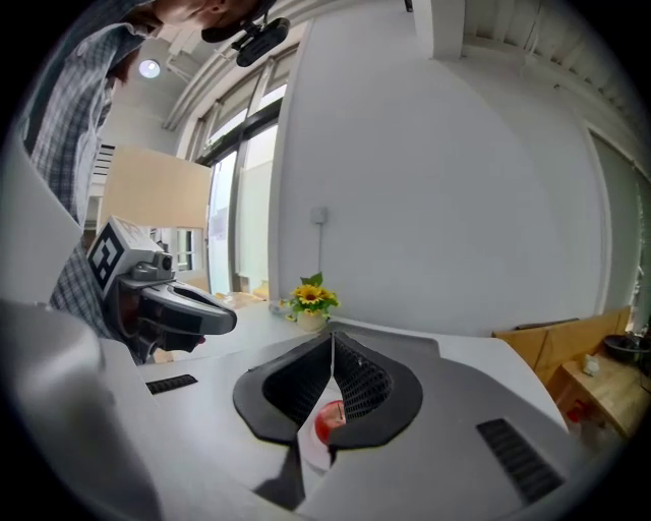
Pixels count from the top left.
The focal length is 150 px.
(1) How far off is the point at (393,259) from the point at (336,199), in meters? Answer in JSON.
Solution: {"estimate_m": 0.374}
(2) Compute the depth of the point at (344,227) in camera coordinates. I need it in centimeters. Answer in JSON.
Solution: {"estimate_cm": 68.8}
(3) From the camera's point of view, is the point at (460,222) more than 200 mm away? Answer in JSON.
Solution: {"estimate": true}
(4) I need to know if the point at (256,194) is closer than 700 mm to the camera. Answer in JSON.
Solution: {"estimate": false}
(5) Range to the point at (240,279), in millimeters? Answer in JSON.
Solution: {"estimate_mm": 1437}
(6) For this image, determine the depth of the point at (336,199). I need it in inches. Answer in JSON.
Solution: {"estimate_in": 27.3}
